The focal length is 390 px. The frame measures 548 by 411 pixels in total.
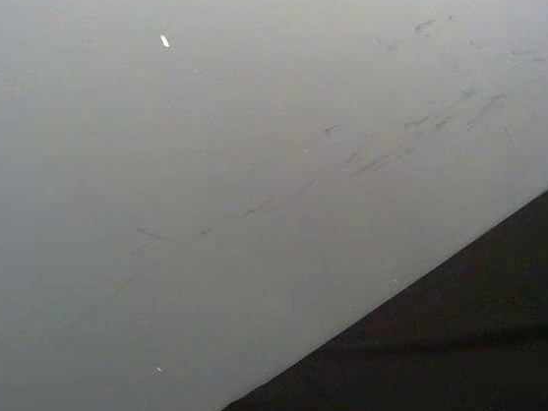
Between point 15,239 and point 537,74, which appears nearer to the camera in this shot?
point 15,239

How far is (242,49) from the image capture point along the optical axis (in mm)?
367

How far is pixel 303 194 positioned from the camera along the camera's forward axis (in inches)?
16.39

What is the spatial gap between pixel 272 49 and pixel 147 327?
0.995 ft

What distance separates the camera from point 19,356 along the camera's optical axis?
14.37 inches

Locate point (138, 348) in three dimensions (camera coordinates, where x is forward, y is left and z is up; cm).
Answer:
(39.7, 13.8, -14.5)

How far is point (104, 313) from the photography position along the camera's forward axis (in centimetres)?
38.0

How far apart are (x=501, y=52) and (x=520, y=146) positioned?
0.124 metres

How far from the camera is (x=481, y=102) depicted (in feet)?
1.514

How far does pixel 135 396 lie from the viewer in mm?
403

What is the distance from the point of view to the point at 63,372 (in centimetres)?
38.0

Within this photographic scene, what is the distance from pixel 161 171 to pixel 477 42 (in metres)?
0.386

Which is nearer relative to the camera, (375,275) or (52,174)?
(52,174)

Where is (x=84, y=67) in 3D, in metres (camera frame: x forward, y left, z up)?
(0.332, 0.161, 0.117)

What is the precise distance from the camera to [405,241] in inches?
18.24

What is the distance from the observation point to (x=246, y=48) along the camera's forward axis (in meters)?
0.368

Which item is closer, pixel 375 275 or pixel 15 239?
pixel 15 239

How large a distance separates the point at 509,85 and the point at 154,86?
419 mm

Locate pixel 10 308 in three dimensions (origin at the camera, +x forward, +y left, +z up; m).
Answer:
(0.354, 0.237, -0.092)

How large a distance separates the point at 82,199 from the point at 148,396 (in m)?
0.216

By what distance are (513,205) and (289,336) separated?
0.343 meters
